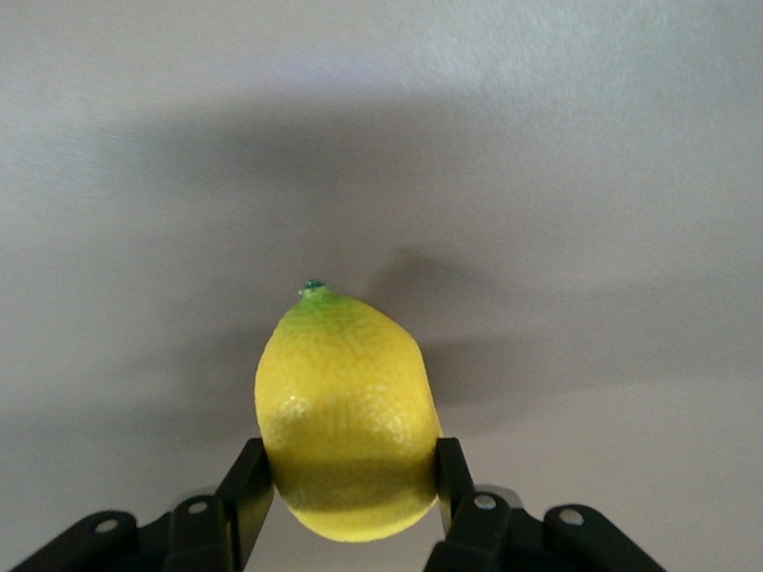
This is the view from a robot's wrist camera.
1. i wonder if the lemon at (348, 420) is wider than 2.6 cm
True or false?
true
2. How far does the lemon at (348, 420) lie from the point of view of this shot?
Depth: 13.6 cm.
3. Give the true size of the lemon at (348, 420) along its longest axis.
It's about 9.0 cm long.
